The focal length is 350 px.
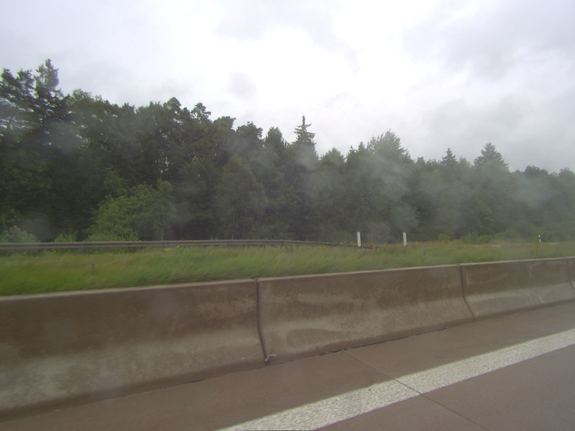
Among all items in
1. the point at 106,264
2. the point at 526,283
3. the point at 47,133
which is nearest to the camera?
the point at 106,264

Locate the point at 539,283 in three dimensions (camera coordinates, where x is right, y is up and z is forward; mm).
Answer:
(4831, -1249, 6835)

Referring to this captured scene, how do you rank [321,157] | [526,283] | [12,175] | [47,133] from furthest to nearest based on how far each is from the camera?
[321,157]
[47,133]
[12,175]
[526,283]

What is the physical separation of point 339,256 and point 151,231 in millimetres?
43129

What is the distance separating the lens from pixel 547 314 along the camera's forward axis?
5.67 m

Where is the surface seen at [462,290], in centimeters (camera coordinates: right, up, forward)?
(271, -112, 553)

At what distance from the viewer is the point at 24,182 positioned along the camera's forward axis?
129 ft

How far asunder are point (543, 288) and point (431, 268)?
321 centimetres

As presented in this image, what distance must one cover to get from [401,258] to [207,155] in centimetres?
4917

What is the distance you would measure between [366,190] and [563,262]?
5251 centimetres

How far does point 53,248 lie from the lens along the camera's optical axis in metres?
4.09

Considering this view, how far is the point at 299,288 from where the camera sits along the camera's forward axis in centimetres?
402

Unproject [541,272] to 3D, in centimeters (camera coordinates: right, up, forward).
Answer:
(490, -105, 691)

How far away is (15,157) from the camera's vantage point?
39382 mm

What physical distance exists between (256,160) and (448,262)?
47183 millimetres

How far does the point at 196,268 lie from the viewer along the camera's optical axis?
12.2ft

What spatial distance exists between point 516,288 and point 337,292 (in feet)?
13.0

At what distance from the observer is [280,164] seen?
184 feet

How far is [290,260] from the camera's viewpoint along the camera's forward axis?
4474 mm

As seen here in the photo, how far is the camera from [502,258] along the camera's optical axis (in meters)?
6.41

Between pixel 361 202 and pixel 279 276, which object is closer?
pixel 279 276

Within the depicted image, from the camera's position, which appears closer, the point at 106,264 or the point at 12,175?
the point at 106,264

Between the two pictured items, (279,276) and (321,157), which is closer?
(279,276)
